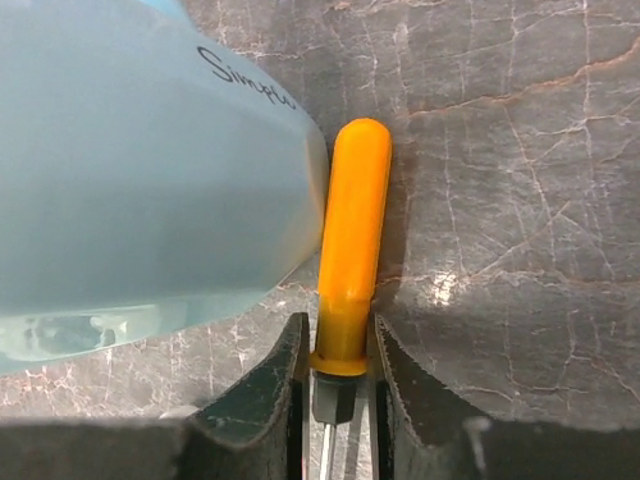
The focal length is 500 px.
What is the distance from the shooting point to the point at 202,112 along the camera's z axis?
9.7 cm

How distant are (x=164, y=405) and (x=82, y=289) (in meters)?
0.141

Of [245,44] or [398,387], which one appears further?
[245,44]

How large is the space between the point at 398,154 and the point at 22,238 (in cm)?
10.4

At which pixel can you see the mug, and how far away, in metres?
[106,172], 0.079 metres

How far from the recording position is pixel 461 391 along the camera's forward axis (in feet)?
0.452

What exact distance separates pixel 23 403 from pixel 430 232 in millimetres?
243

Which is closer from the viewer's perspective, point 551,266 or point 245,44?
point 551,266

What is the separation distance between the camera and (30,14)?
0.235ft

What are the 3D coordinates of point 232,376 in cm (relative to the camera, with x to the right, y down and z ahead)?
(-3.2, 5.1, 18.6)

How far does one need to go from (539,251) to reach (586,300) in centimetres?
1.7

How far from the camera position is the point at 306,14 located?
168mm

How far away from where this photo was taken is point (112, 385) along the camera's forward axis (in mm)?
225

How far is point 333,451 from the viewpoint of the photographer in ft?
0.517

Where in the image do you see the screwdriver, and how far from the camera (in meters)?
(353,237), 0.139 meters

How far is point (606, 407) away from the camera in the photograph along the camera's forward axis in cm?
11.8

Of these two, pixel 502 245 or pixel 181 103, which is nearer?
pixel 181 103

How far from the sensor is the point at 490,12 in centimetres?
13.4

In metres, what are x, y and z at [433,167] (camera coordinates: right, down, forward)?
(0.033, -0.021, 0.143)
